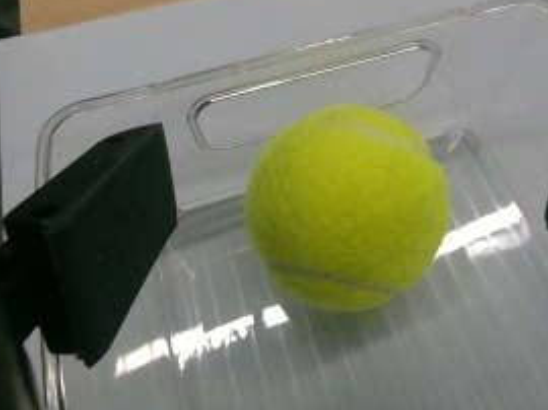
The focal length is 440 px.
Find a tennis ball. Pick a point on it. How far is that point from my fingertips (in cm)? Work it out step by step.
Where the fingertips would meet: pixel (352, 165), depth ~ 10.8 cm
Tennis ball: pixel (350, 191), depth ~ 11.9 cm
Ahead = object depth - fingertip depth = 11.9 - 10.8 = 1.1 cm
Right of the fingertips ~ 0.0 cm
Down from the fingertips ~ 0.6 cm
Straight-line distance = sqrt(ahead**2 + right**2 + down**2) = sqrt(1.1**2 + 0.0**2 + 0.6**2) = 1.3 cm
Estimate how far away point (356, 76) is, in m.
0.220
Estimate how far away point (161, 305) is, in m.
0.168
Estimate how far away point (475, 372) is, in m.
0.159
